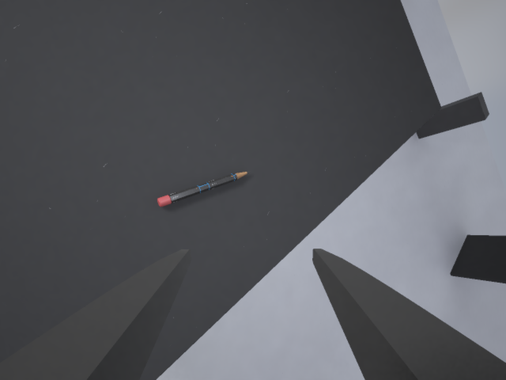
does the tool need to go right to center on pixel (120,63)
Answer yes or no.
no
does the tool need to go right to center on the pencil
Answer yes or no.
no
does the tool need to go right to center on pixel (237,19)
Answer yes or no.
no
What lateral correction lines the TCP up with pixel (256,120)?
right: 0.8 cm
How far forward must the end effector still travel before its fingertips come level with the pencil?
18.4 cm
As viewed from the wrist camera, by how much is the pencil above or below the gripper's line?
up: 0.3 cm
